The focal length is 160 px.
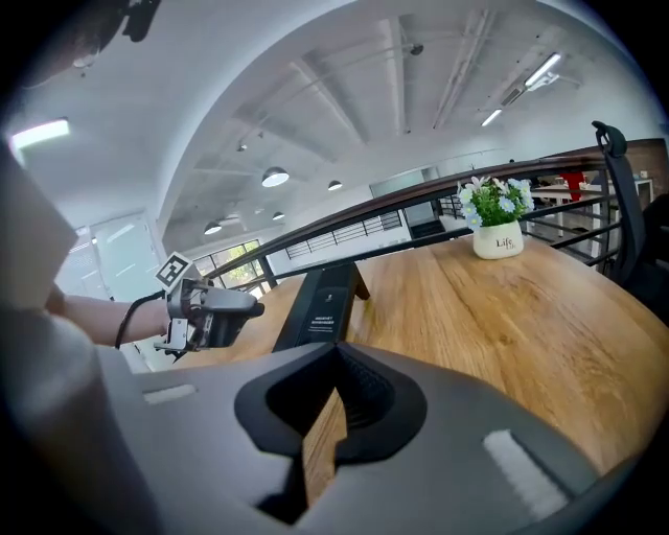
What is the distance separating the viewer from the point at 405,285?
355 millimetres

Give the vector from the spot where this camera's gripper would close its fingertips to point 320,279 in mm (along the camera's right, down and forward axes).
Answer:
(-28, -24, 207)

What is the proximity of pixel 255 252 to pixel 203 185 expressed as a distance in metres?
3.899

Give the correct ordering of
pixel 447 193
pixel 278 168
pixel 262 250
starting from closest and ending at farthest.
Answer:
pixel 447 193, pixel 262 250, pixel 278 168

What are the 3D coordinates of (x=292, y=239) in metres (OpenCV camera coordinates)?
(-0.263, -0.143, 0.883)

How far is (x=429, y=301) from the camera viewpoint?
26.8 cm

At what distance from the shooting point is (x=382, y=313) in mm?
289

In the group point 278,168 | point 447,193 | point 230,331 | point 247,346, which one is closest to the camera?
point 230,331

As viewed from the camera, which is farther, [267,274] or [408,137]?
[408,137]

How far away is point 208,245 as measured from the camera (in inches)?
163.83

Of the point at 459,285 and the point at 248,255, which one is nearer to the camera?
the point at 459,285

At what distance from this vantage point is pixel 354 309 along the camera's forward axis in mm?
337

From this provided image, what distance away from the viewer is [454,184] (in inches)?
19.72

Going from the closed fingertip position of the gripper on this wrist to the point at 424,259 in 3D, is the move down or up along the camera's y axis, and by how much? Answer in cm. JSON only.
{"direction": "up", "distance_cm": 6.9}

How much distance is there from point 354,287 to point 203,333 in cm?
28.0

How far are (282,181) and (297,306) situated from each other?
3.080m

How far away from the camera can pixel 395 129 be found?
3.542 meters

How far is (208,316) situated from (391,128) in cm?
536.1

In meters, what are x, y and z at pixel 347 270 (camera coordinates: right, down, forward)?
(0.018, 0.010, 0.298)

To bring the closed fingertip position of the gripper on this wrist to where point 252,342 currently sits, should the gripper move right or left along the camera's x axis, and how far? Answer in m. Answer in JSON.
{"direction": "left", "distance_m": 0.200}

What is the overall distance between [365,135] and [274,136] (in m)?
2.519

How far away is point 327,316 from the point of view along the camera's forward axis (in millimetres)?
242

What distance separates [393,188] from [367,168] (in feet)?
3.645

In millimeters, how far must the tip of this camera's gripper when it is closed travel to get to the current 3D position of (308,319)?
159

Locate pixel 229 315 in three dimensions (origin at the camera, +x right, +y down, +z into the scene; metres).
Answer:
(-0.181, 0.084, 0.228)

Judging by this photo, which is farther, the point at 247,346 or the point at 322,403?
the point at 247,346

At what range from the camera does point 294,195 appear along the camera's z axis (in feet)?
17.570
